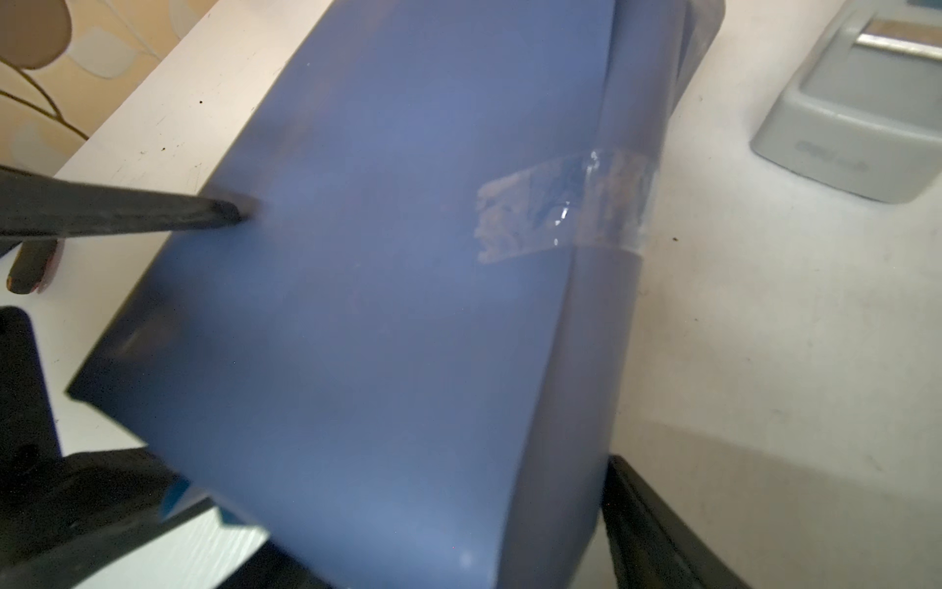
Before approaching the grey-white tape dispenser near <856, 116>, how far must I move horizontally and vertically to be lined up, in metres?
right: 0.120 m / up: 0.087 m
Is it a move to the right to line the TCP up with the parcel near <381, 332>? (Y/N)
N
Does the TCP fall short of the grey-white tape dispenser near <856, 116> after 0.085 m along its heading? (Y/N)
N
